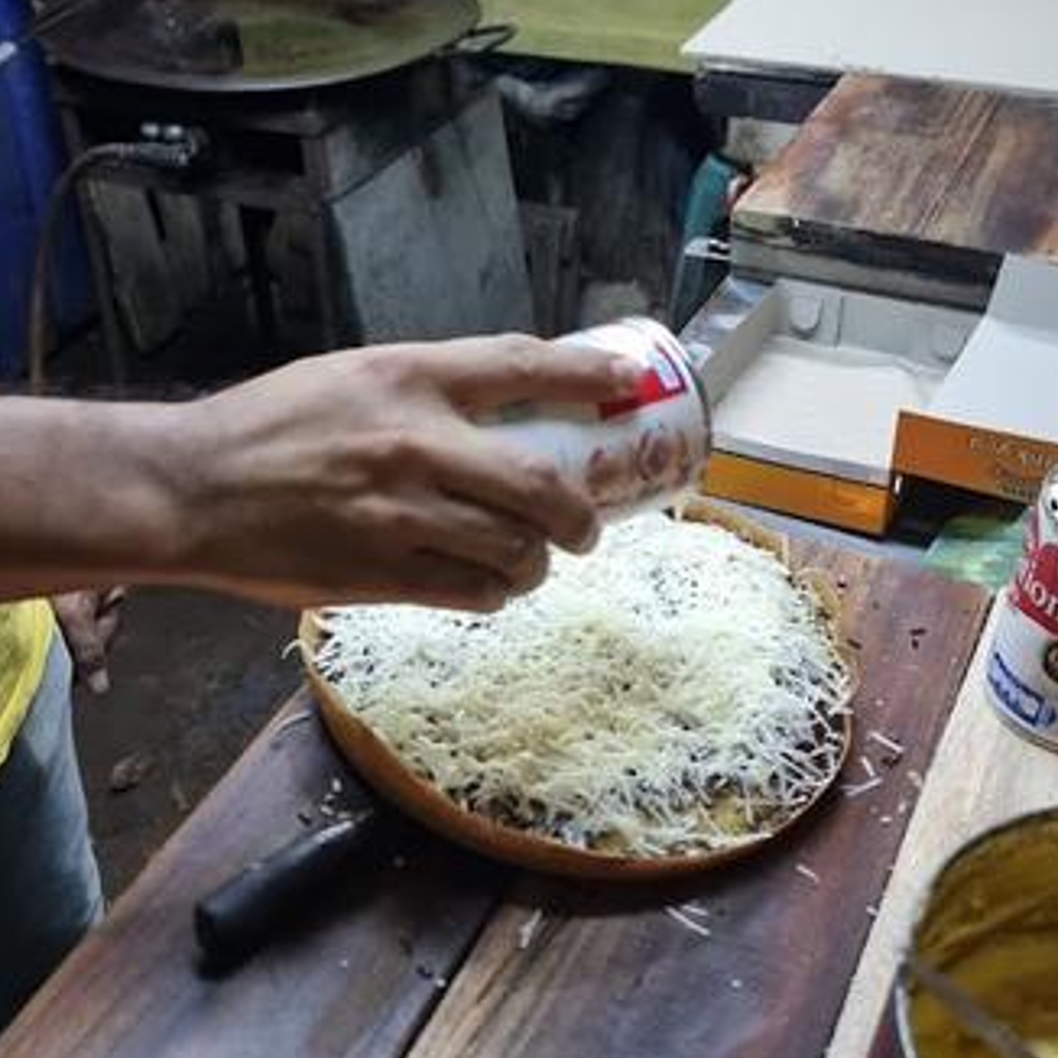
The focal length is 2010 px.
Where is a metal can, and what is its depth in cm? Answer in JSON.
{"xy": [624, 426], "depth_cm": 76.0}
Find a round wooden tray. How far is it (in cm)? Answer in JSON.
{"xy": [533, 842], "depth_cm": 79.1}
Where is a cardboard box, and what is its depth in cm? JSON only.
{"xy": [816, 394], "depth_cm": 113.7}
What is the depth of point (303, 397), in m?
0.725
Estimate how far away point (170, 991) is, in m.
0.761
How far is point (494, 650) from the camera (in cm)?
86.4
